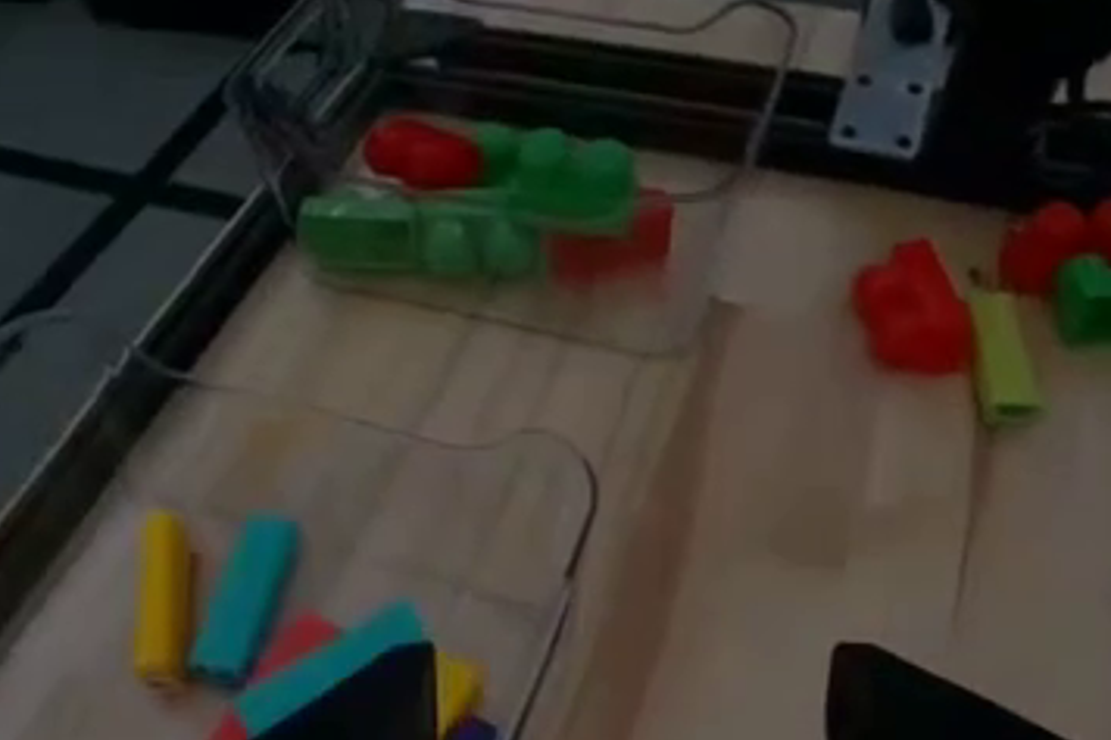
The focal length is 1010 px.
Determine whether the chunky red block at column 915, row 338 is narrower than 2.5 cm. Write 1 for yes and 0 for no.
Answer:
0
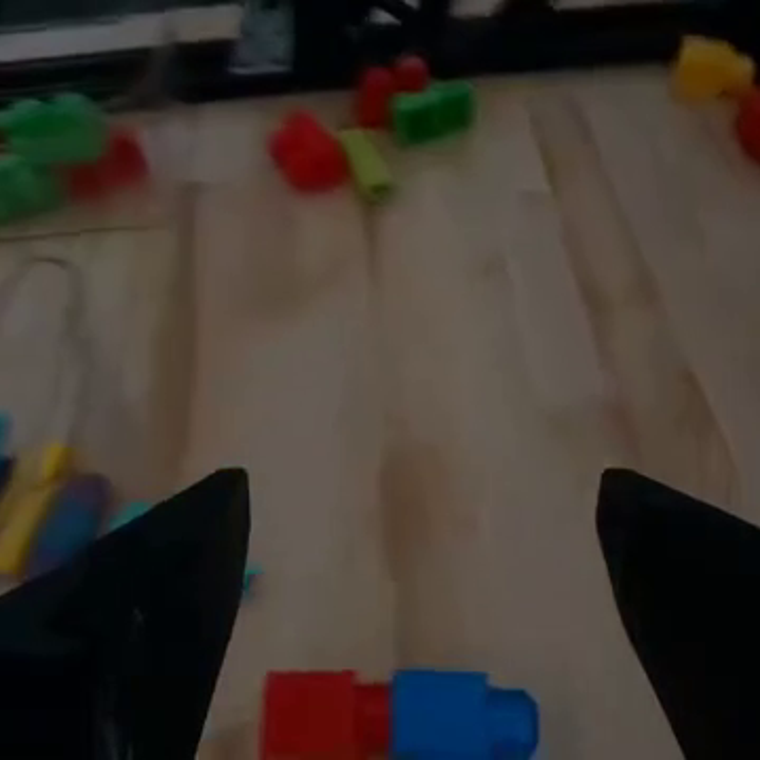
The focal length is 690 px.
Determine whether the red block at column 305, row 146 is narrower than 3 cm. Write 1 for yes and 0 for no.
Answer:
0
